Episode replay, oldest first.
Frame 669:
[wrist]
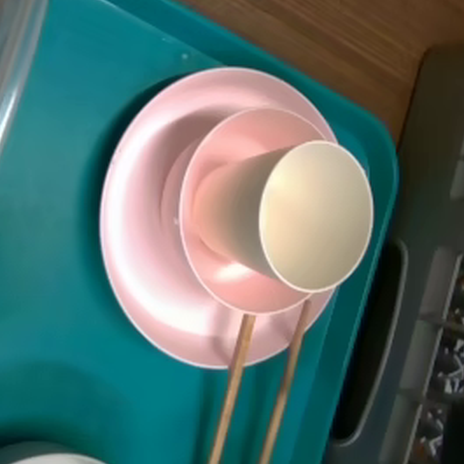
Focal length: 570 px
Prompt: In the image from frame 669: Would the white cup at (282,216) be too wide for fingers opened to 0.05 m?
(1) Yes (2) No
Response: (1)

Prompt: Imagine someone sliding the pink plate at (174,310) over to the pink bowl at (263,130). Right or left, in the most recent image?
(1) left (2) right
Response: (2)

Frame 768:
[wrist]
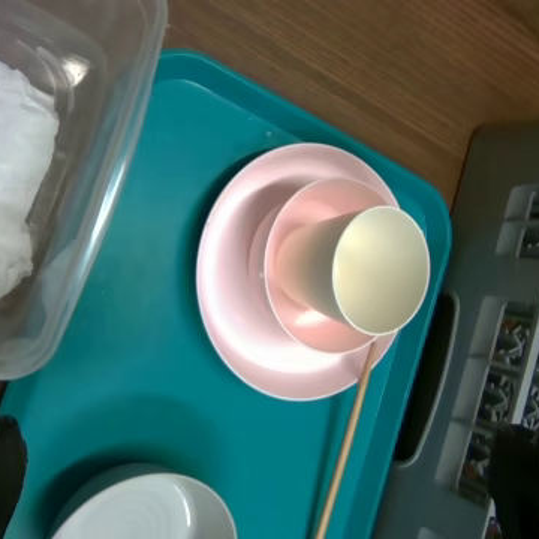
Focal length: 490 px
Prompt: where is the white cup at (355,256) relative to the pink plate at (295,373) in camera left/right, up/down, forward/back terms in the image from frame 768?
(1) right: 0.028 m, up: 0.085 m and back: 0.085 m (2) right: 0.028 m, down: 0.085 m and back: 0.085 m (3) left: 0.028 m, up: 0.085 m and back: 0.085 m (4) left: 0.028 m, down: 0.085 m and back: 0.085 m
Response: (1)

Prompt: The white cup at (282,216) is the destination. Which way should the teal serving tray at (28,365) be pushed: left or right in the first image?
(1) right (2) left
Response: (1)

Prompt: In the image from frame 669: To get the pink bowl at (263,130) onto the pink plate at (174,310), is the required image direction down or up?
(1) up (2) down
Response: (2)

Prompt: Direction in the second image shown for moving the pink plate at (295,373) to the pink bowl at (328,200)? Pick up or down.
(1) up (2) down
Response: (1)

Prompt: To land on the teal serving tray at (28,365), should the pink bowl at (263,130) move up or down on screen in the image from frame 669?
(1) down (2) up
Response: (1)

